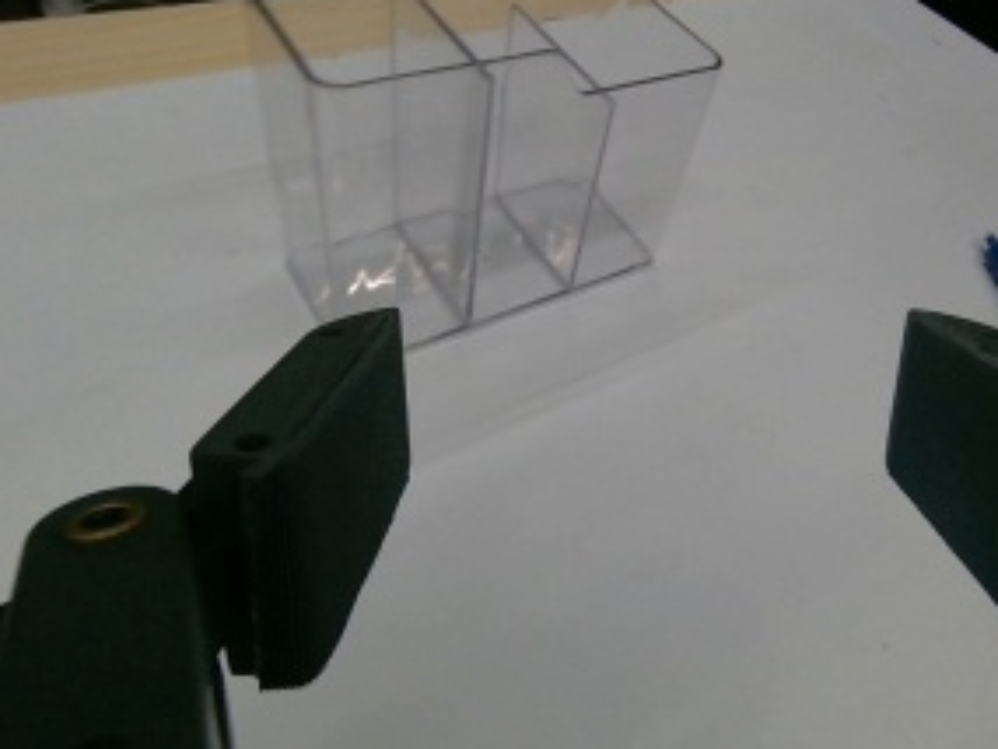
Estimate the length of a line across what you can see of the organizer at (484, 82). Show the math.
Actual span ≈ 13.6 cm
Edges: (270, 164), (712, 89)
Span in pixels = √((712 − 270)² + (164 − 89)²) = 448 px
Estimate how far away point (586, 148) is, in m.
0.228
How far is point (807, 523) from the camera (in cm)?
23.8
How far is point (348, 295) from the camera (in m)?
0.222
